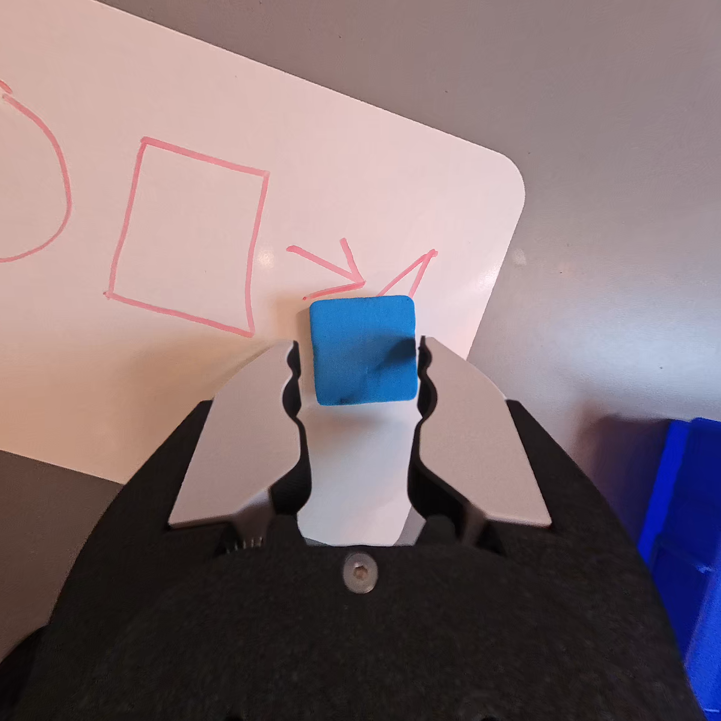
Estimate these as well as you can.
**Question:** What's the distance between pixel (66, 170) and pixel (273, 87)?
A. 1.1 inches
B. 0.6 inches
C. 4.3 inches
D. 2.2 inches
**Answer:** C

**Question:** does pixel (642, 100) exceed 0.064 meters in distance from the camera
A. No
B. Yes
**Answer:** B

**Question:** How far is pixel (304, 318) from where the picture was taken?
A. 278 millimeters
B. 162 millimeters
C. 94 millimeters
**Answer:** B

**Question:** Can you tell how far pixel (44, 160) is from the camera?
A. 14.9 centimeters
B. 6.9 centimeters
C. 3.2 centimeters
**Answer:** A

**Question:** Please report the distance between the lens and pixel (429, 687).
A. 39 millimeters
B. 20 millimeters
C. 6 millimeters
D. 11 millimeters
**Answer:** A

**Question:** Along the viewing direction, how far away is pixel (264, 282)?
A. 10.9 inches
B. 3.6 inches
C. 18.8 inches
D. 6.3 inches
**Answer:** D

